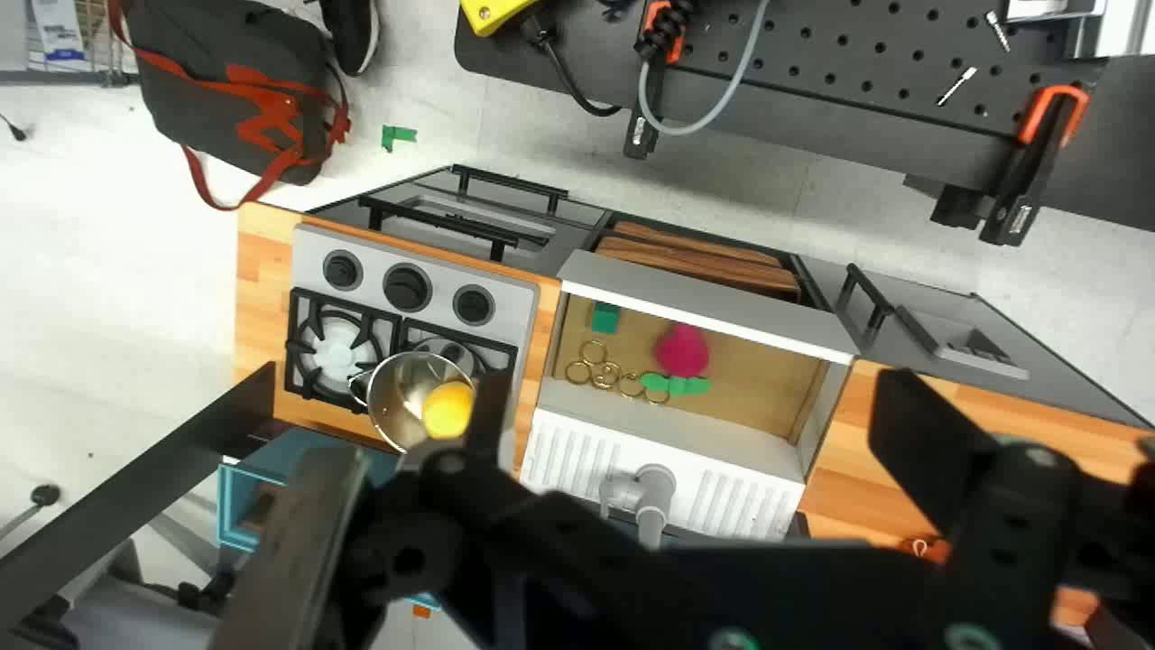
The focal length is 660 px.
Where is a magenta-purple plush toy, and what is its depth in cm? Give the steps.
Location: (679, 350)
Edges: (665, 335), (703, 371)
Span in pixels = √((703 − 665)² + (371 − 335)²) = 52 px
Real span ≈ 6.6 cm
Distance from the camera = focal length × real span / span in pixels = 660 × 6.6 / 52 = 83.8 cm
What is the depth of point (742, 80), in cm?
70.9
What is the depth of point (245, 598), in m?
0.08
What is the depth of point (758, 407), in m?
0.84
